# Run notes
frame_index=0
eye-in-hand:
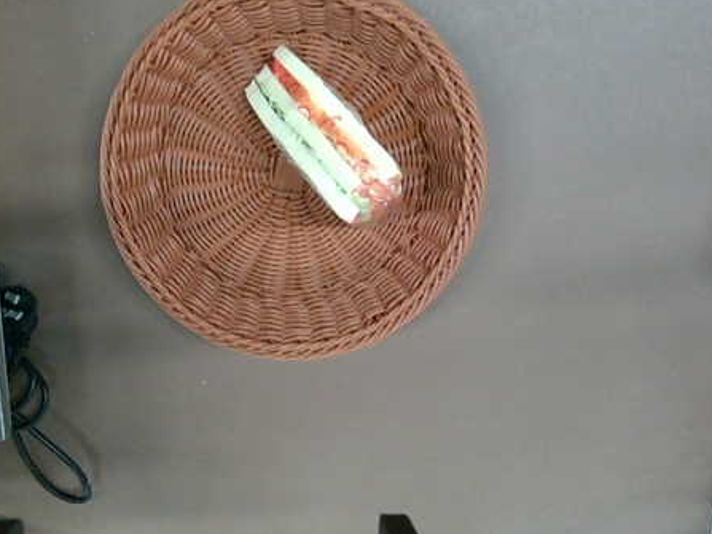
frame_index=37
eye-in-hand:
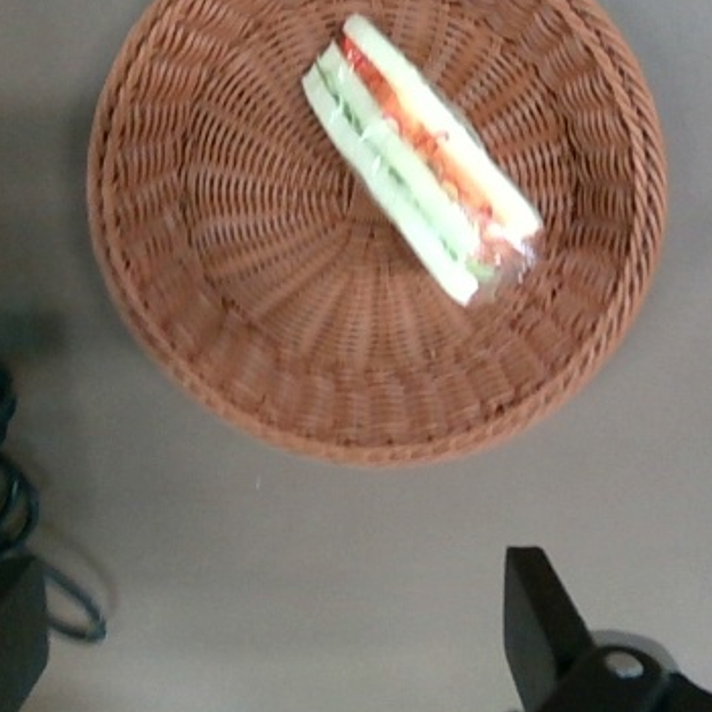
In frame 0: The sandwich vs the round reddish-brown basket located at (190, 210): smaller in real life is the sandwich.
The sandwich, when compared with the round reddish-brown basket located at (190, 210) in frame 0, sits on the right.
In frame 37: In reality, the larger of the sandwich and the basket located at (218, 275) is the basket.
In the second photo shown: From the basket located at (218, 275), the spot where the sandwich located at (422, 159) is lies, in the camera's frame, 113 millimeters right, 50 millimeters up and 109 millimeters back.
